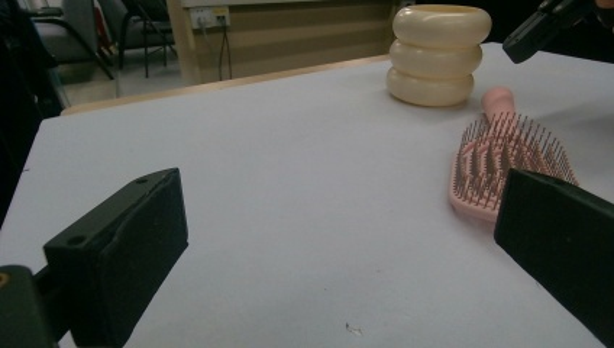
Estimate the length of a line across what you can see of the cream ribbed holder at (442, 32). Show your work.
Actual span ≈ 9.6 cm
Edge pixels: (390, 49), (479, 59)
Span in pixels = √((479 - 390)² + (59 - 49)²) = 90 px
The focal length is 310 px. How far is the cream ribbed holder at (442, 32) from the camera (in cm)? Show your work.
Distance = focal length × actual span / span in pixels = 310 × 9.6 / 90 = 33.1 cm
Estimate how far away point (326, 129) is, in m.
0.319
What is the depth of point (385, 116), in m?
0.343
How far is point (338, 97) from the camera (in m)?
0.393
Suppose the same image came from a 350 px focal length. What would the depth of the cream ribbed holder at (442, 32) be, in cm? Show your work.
Distance = focal length × actual span / span in pixels = 350 × 9.6 / 90 = 37.3 cm
